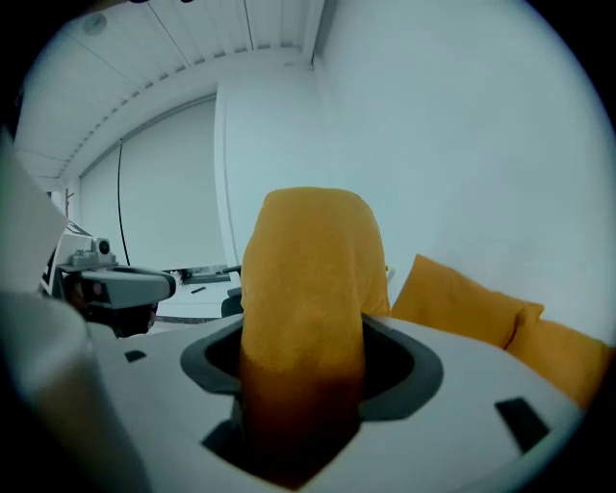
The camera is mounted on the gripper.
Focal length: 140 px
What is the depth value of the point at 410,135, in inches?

approx. 15.2 inches

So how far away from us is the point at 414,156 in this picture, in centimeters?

approx. 40.3 centimeters

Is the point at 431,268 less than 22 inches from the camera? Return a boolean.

true

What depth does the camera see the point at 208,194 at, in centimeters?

approx. 124.2 centimeters

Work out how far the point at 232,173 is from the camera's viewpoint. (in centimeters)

approx. 108.7 centimeters

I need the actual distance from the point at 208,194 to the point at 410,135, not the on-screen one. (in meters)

approx. 1.604 meters

